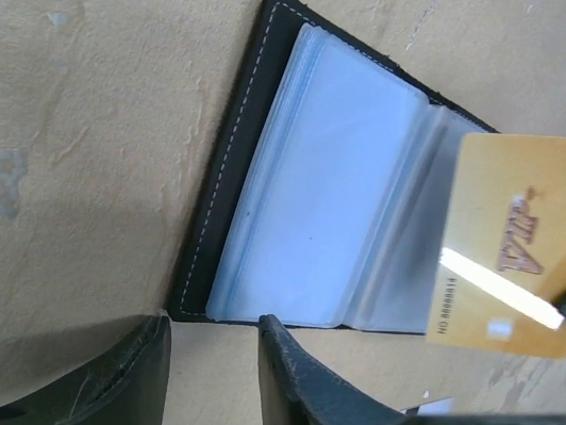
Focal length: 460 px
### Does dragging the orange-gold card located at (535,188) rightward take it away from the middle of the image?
yes

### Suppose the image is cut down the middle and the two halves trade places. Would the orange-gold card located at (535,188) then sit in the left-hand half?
yes

